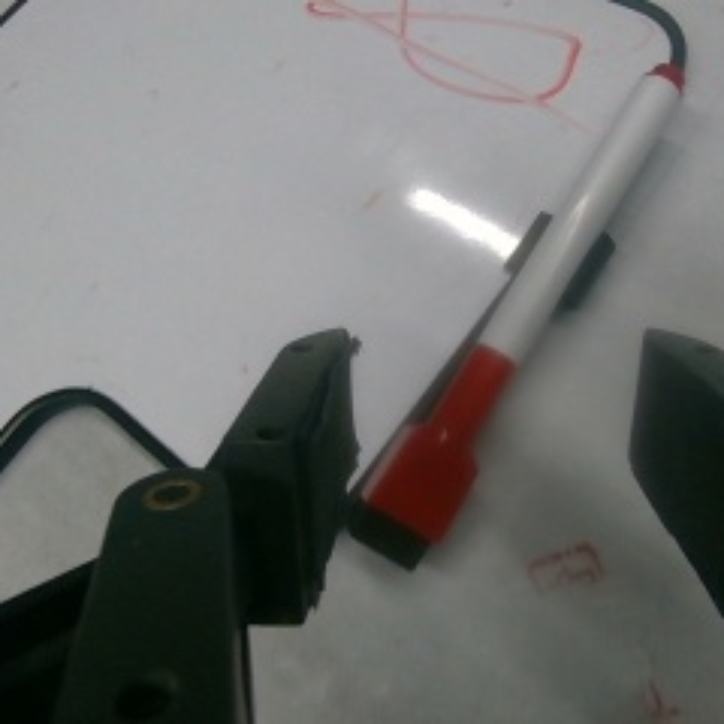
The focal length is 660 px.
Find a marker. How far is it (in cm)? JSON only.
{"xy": [408, 499], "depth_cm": 12.6}
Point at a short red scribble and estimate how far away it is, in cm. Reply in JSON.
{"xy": [568, 565], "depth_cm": 12.8}
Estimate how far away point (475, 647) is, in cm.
12.6
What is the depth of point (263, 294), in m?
0.160
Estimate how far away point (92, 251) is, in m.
0.175
